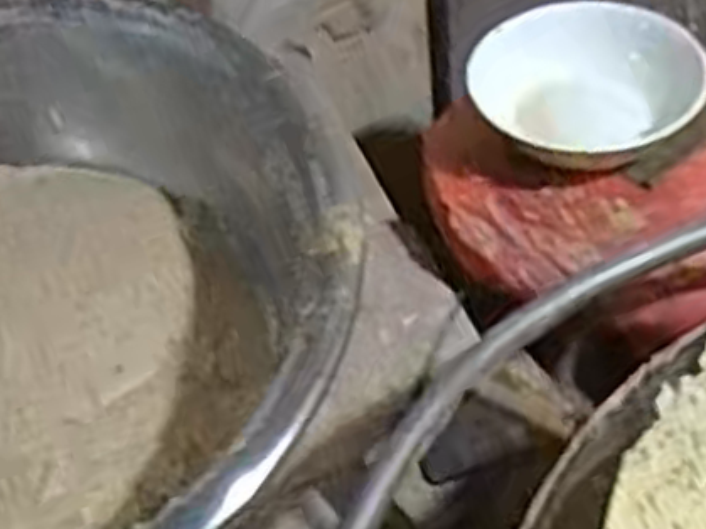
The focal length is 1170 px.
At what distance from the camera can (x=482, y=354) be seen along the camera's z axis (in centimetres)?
69.5

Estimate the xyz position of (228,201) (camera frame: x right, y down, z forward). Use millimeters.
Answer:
(-105, -53, 970)

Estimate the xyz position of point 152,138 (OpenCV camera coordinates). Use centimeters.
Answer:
(-17.2, -10.8, 99.1)

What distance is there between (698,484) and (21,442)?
1.633ft

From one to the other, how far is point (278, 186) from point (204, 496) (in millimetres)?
311

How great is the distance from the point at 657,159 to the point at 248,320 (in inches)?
13.96

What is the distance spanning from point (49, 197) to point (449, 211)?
13.70 inches

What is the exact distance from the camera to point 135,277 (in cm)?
93.7

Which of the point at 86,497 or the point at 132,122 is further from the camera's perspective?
the point at 132,122

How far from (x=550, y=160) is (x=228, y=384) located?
30.2 centimetres

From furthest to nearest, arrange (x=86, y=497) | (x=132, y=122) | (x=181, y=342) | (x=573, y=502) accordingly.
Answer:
(x=132, y=122) > (x=181, y=342) > (x=86, y=497) > (x=573, y=502)

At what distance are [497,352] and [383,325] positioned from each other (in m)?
0.240

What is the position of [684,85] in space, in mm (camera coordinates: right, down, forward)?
(267, -146, 948)

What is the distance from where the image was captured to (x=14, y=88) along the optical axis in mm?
1001

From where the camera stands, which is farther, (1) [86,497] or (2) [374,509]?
(1) [86,497]

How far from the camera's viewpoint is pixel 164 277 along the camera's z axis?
0.936 metres

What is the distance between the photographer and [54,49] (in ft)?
3.217

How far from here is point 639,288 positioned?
2.887ft

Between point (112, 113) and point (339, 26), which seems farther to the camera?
point (339, 26)

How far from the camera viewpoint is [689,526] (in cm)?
54.7

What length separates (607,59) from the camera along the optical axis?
3.145 feet

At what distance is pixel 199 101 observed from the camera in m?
0.943

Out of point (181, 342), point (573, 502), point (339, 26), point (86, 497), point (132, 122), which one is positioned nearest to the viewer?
point (573, 502)
